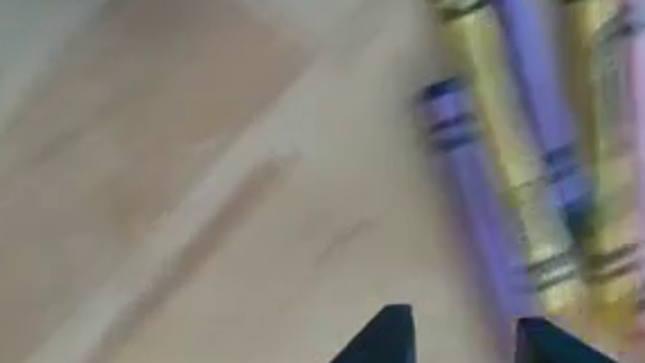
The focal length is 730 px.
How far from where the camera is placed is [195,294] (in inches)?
6.23

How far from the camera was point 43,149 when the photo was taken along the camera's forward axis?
0.510 ft

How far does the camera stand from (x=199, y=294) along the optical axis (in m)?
0.16

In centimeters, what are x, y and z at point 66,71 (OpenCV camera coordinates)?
(-5.0, -2.2, 15.5)

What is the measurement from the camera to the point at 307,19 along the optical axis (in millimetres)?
155

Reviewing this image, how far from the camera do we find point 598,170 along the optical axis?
0.15 metres

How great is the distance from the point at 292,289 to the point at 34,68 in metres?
0.07

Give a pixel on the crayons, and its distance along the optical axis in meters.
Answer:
[594, 107], 0.154 meters

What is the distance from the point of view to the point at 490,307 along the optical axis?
0.16 m

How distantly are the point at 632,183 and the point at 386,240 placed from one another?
0.182ft

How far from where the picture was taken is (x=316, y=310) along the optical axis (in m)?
0.16

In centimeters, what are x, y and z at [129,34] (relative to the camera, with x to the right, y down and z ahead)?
(-3.8, -2.9, 15.4)

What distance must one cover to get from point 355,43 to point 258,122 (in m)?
0.03

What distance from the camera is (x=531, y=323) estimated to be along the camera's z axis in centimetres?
9.7

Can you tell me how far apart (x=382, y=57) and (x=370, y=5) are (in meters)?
0.01
